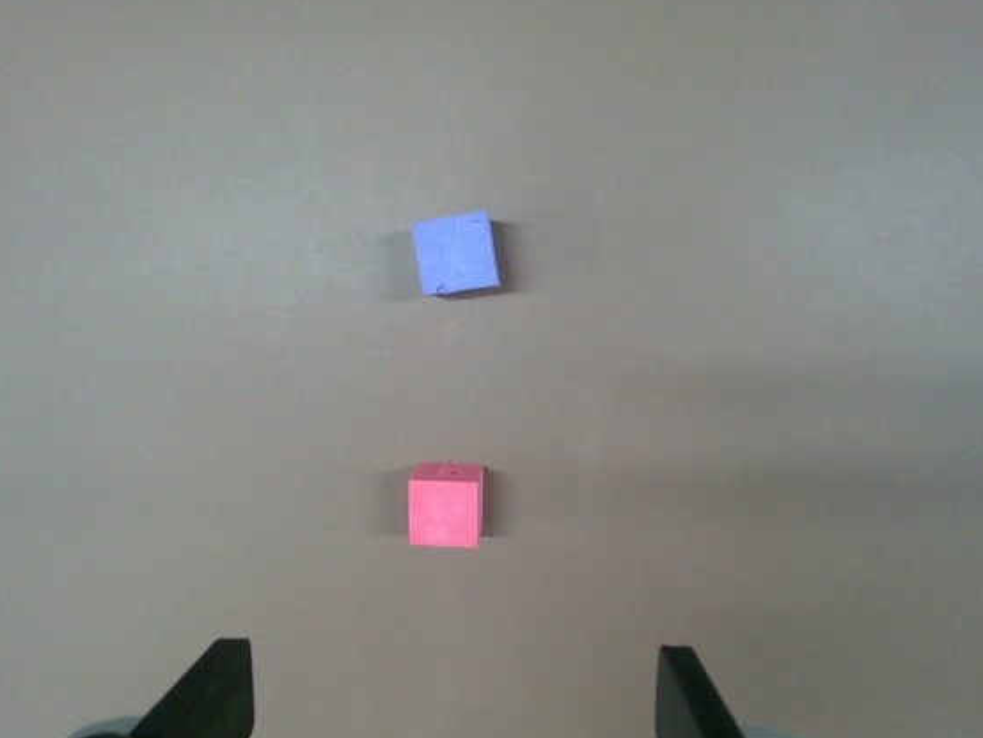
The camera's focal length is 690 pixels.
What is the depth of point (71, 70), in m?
0.598
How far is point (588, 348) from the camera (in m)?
0.620
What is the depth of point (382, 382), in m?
0.635
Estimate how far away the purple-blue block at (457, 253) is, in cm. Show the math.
True size: about 6.3 cm
Opposite edges: (417, 260), (494, 248)
Size in the image = sqrt((494 - 417)^2 + (260 - 248)^2) = 78 px
Distance = focal length * true size / size in the image = 690 * 6.3 / 78 = 55.7 cm
